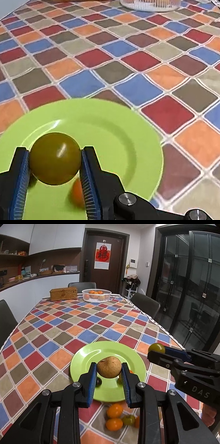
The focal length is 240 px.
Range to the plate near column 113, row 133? Relative to the camera, the plate near column 113, row 133 sits at a depth of 33.8 cm.
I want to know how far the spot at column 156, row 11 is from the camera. The range from the camera to the spot at column 156, row 11 is 77.1 cm.
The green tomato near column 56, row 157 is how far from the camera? Relative to the camera, the green tomato near column 56, row 157 sits at a depth of 11.0 cm.
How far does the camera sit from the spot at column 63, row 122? From where the picture was taken, the spot at column 63, row 122 is about 35.2 cm away.
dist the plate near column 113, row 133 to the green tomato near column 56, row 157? The plate near column 113, row 133 and the green tomato near column 56, row 157 sit about 23.0 cm from each other.
